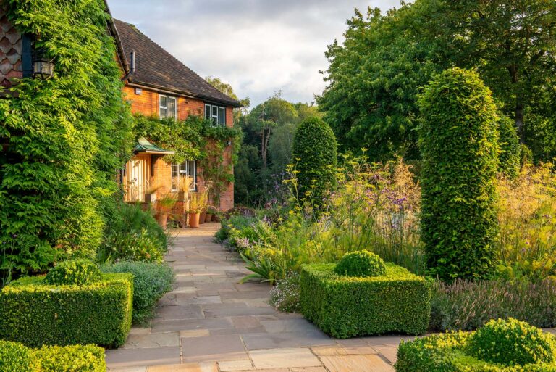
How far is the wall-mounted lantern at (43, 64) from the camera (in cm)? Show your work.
Edge pixels: (43, 49), (43, 79)
Physical span ≈ 36.6 cm
Span in the image = 79 − 49 = 30 px
Focal length ≈ 450 px
Distance from the camera = focal length × physical span ÷ span in the image = 450 × 36.6 ÷ 30 = 549.0 cm
